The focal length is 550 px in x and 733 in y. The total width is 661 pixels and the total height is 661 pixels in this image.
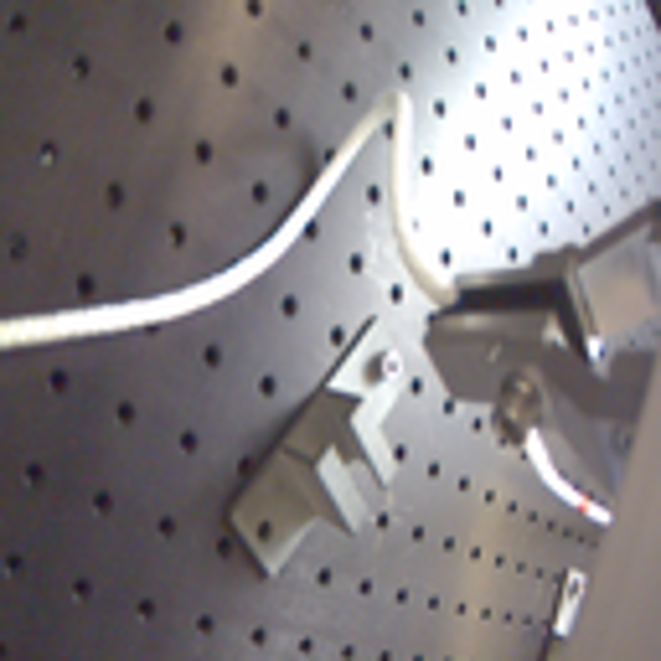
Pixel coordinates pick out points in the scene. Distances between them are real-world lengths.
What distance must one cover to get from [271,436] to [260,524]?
2.6 centimetres

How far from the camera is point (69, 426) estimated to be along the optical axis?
0.532 feet

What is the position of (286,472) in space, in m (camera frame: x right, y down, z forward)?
(-0.019, 0.040, 0.207)

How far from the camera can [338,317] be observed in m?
0.223

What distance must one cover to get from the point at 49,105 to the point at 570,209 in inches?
11.98

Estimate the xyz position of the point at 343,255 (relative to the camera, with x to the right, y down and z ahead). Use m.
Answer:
(0.003, -0.024, 0.223)

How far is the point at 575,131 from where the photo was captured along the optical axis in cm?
33.0

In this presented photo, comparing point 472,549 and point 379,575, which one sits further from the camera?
point 472,549

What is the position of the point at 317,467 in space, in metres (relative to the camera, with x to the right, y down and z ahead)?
(-0.006, 0.035, 0.186)

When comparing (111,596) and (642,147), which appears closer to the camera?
(111,596)

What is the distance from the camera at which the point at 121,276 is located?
0.560 ft

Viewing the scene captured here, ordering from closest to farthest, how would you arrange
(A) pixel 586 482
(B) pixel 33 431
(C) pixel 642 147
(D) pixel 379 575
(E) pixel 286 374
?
(B) pixel 33 431
(E) pixel 286 374
(D) pixel 379 575
(A) pixel 586 482
(C) pixel 642 147

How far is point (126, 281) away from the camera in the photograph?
172 millimetres

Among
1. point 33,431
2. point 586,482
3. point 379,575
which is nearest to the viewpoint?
point 33,431

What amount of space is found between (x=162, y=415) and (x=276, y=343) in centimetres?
4.9

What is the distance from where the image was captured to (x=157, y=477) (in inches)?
7.11

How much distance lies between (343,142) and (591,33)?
0.246 meters

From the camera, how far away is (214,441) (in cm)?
19.3

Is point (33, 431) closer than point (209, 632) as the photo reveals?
Yes

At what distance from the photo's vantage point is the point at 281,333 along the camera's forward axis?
208 mm

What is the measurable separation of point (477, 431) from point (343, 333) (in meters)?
0.097

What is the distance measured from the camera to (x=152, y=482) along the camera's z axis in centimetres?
18.0

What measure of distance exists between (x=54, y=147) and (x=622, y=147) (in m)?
0.388
